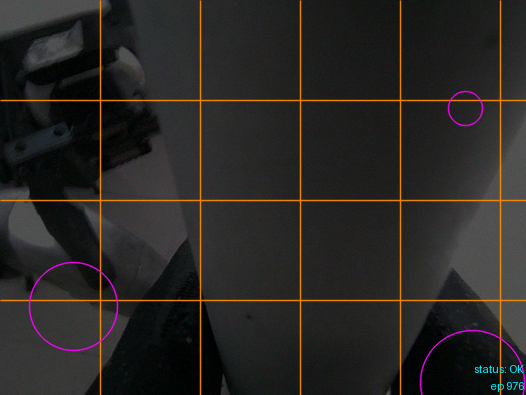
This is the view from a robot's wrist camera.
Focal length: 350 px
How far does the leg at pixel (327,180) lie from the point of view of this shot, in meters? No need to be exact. 0.04 m
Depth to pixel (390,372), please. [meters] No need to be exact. 0.06 m
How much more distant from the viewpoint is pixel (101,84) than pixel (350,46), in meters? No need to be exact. 0.12 m
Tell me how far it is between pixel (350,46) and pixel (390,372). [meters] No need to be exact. 0.06 m
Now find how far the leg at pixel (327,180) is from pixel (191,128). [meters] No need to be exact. 0.02 m
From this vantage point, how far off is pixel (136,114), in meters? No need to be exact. 0.17 m
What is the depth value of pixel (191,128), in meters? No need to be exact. 0.05 m
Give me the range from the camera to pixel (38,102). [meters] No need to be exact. 0.16 m
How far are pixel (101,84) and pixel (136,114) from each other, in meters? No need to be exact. 0.02 m
